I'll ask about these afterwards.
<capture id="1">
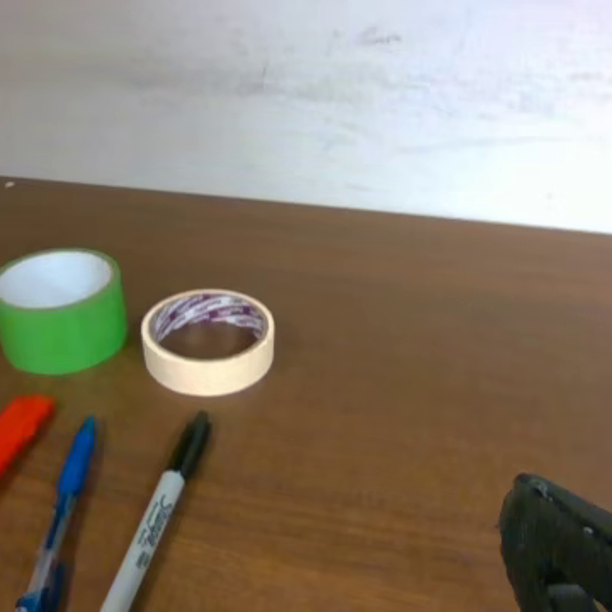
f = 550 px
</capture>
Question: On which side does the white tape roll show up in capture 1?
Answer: left

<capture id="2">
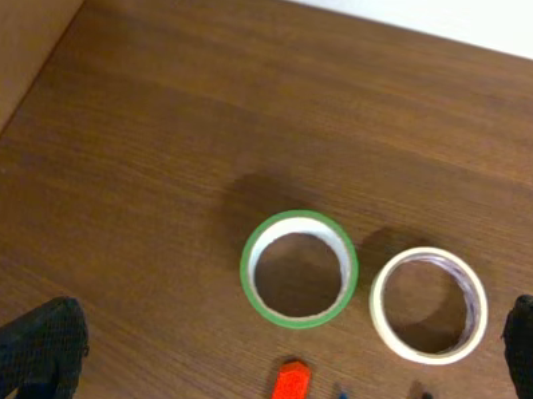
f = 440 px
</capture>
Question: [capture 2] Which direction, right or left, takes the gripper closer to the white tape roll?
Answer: right

